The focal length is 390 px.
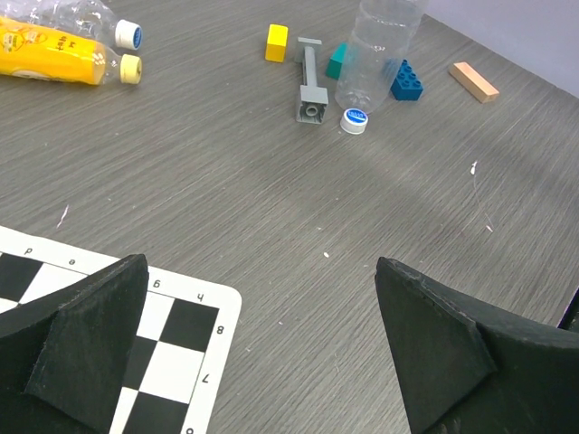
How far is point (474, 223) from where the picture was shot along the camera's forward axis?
1.383 ft

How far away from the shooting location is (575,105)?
23.71 inches

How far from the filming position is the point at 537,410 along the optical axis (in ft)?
0.215

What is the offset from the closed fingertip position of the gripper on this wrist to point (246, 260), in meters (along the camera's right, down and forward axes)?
(-0.027, 0.020, 0.196)

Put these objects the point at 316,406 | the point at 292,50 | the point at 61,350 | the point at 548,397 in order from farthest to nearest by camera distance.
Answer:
1. the point at 292,50
2. the point at 316,406
3. the point at 61,350
4. the point at 548,397

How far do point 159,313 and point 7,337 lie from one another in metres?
0.243

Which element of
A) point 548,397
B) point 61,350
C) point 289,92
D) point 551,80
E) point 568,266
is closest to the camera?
point 548,397

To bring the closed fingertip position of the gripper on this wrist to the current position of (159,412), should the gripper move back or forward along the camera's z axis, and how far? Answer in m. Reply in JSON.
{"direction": "forward", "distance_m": 0.114}

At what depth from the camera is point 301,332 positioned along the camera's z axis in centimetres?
31.7

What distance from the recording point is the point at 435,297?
0.103 metres

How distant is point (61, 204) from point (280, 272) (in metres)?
0.208

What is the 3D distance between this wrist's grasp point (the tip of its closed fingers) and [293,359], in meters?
0.180

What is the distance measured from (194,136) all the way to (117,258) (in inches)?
6.53

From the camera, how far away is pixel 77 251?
1.046 ft

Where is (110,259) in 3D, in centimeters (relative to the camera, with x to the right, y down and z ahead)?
(-15.1, 3.6, 32.1)

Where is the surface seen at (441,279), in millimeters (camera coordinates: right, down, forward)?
(141, 59, 372)

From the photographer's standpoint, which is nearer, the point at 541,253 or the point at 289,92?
the point at 541,253

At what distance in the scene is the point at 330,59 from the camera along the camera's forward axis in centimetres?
51.8

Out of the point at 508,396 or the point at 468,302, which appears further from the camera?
the point at 468,302

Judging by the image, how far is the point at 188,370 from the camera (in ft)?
0.925

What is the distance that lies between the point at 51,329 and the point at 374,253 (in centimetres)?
32.4

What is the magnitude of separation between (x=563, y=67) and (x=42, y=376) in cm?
77.4

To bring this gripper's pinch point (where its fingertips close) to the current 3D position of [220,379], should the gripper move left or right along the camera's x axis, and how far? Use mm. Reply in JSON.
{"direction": "left", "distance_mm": 39}

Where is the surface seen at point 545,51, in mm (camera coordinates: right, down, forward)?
(401, -261, 633)

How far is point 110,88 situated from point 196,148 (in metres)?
0.139

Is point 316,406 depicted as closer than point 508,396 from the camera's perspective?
No

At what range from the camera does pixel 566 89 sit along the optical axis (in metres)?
0.636
